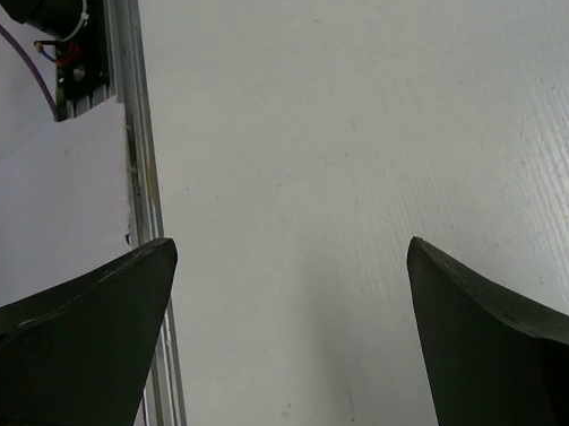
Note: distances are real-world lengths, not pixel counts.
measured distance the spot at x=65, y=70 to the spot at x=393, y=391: 51.8 centimetres
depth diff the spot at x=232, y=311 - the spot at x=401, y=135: 5.8 centimetres
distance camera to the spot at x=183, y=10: 46.5 centimetres
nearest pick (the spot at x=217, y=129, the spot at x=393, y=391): the spot at x=393, y=391
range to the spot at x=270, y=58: 39.3 centimetres
